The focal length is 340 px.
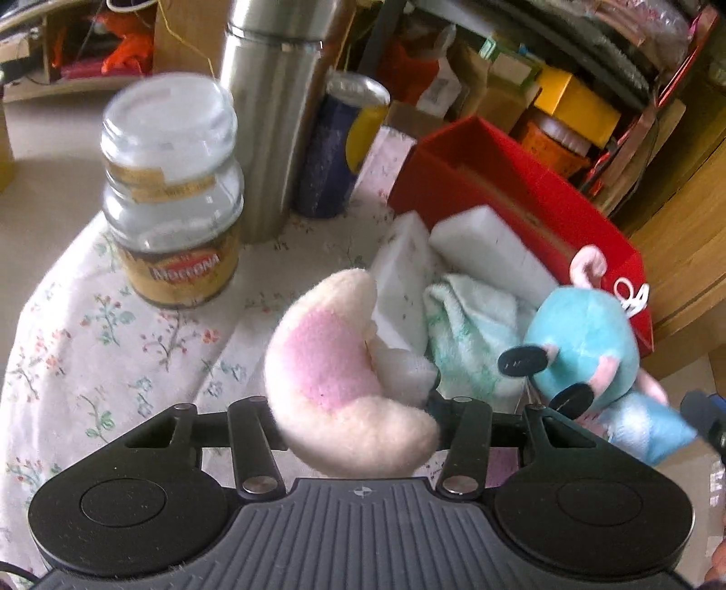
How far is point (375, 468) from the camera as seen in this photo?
0.09m

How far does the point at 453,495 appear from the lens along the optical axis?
5.7cm

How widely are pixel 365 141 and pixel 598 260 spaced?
6.52 inches

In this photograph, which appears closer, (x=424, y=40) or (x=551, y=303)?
(x=551, y=303)

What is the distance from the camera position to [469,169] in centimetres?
38.3

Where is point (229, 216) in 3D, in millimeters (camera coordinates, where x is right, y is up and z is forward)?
(-63, 43, 150)

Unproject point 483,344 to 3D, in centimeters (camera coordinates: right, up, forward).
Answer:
(7.9, -2.4, 20.9)

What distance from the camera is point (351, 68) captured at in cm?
50.8

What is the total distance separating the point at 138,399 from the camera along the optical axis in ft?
0.55

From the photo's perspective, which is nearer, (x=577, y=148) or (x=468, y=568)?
(x=468, y=568)

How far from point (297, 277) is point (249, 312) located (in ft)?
0.14

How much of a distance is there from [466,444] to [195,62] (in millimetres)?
735

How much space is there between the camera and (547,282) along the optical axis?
8.67 inches

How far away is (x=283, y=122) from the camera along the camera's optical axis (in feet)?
0.47

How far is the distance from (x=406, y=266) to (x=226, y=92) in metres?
0.16

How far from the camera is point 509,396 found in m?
0.20

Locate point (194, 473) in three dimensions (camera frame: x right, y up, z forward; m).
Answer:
(-0.036, -0.036, 0.060)

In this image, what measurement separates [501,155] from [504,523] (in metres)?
0.41

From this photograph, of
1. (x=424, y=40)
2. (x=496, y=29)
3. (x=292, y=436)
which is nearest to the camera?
(x=292, y=436)

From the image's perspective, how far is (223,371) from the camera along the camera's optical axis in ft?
0.61

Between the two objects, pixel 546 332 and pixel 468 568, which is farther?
pixel 546 332

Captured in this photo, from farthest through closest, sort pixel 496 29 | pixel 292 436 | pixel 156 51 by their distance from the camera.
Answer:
pixel 496 29 → pixel 156 51 → pixel 292 436

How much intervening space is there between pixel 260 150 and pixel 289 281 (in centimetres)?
9.2
